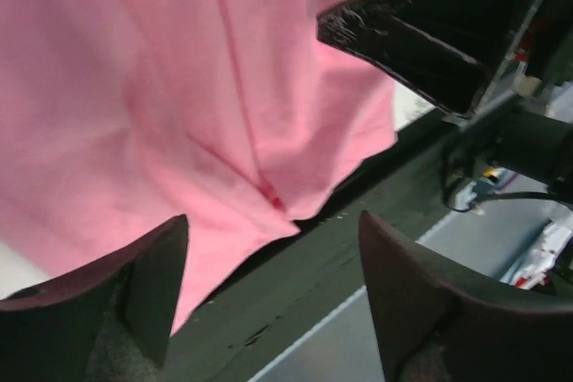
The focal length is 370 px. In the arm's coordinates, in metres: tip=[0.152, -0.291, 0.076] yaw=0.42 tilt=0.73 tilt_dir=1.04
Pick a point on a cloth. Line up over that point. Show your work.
Cloth: at (151, 85)
Where the gripper would land: (197, 163)
Offset right in the picture: about -0.019 m
Offset up in the picture: about 0.046 m
Picture right, in the arm's axes = (cos(yaw), sin(yaw)) = (cos(0.42), sin(0.42)) = (0.913, 0.408)
Picture up, in the arm's axes = (-sin(yaw), cos(yaw)) = (-0.408, 0.913)
Move = offset right * picture right + offset up * picture up = -0.019 * (0.913, 0.408) + 0.046 * (-0.408, 0.913) = (-0.036, 0.034) m
Target = tip + move = (0.152, -0.291) + (-0.036, 0.034) = (0.116, -0.257) m
Length of the move = sqrt((-0.036)^2 + 0.034^2) = 0.050 m
Lined up to begin with (within 0.02 m)? 0.050 >= 0.02, so no
